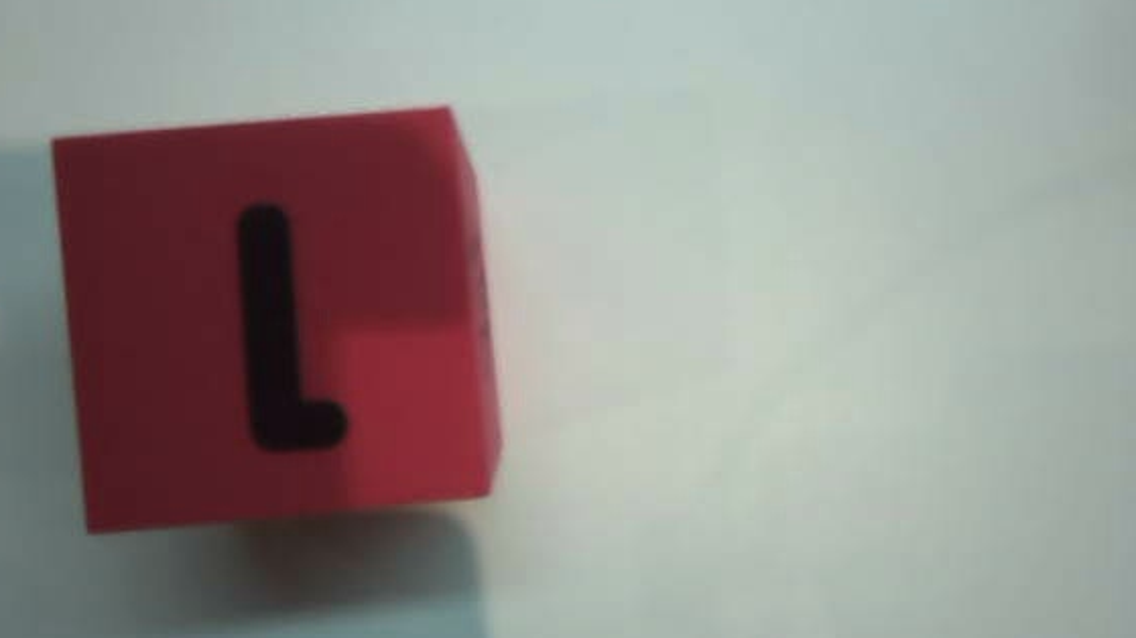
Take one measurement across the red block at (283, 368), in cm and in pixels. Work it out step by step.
Real size ≈ 4.9 cm
Edge pixels: (261, 122), (296, 512)
Size in the image = sqrt((296 - 261)^2 + (512 - 122)^2) = 392 px
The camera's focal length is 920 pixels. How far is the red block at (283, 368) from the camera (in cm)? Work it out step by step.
Depth = focal length * real size / size in the image = 920 * 4.9 / 392 = 11.5 cm
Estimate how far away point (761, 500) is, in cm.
16.3
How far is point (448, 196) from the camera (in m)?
0.116
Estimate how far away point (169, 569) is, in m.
0.164
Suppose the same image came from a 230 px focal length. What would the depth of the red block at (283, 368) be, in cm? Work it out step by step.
Depth = focal length * real size / size in the image = 230 * 4.9 / 392 = 2.9 cm
